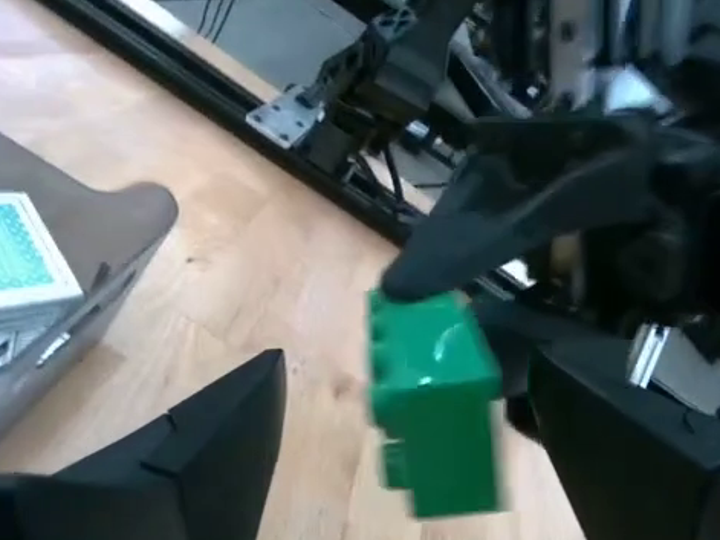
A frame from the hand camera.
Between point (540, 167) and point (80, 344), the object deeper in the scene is point (80, 344).
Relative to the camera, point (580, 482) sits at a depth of 8.6 cm.
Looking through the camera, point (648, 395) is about 7.9 cm away.
